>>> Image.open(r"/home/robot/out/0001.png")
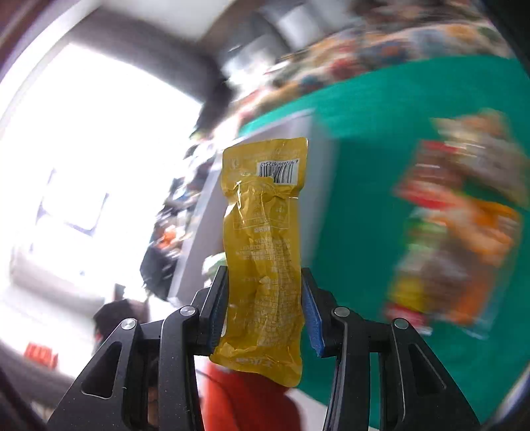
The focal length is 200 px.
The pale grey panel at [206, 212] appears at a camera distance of 21 inches.
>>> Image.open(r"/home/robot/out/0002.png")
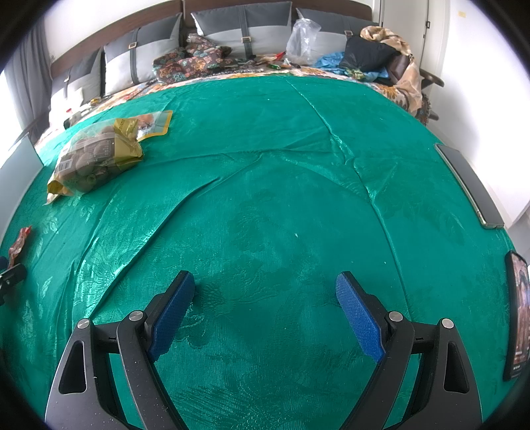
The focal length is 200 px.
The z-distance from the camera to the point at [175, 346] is 4 inches.
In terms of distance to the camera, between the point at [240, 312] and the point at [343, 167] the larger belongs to the point at [343, 167].
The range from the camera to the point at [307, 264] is 5 inches.
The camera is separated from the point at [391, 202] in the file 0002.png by 6 inches.
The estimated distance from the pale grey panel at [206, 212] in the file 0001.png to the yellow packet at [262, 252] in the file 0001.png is 18 inches.
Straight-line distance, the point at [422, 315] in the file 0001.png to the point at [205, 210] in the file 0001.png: 21 inches.
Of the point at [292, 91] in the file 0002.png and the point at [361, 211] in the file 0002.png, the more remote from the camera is the point at [292, 91] in the file 0002.png.
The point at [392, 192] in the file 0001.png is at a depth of 11 inches.
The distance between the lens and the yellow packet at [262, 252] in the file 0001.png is 5 inches.
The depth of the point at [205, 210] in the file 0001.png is 21 inches.
